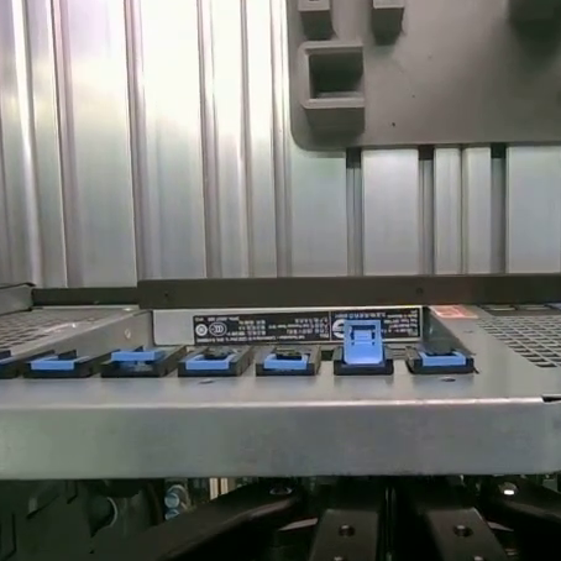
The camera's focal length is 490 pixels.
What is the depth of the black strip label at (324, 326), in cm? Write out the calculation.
Physical size ≈ 12.1 cm
Opposite edges: (193, 331), (421, 323)
Apparent size = sqrt((421 - 193)^2 + (331 - 323)^2) = 228 px
Distance from the camera = focal length * physical size / apparent size = 490 * 12.1 / 228 = 26.0 cm
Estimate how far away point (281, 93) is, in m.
0.265
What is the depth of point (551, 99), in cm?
25.9
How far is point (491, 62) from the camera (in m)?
0.258
